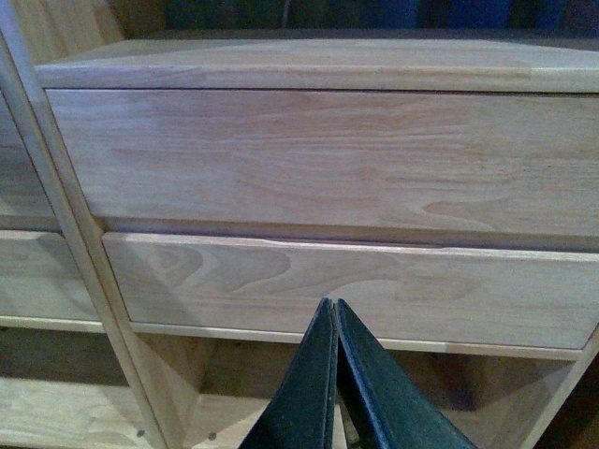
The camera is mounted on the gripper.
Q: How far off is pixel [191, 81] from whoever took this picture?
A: Approximately 0.31 m
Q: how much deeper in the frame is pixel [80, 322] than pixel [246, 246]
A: Approximately 0.10 m
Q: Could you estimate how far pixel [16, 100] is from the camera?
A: Approximately 0.33 m
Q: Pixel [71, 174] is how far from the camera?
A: Approximately 0.38 m
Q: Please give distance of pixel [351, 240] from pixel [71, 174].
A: Approximately 0.30 m
